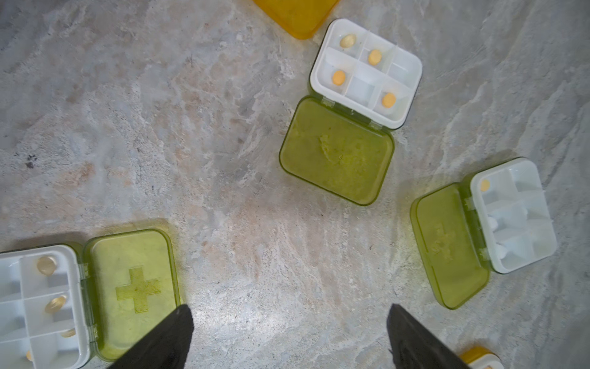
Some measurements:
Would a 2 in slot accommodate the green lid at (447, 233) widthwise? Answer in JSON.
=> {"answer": false}
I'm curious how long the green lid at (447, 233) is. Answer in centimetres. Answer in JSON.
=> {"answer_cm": 10.6}
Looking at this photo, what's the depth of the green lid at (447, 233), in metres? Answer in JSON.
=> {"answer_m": 0.210}
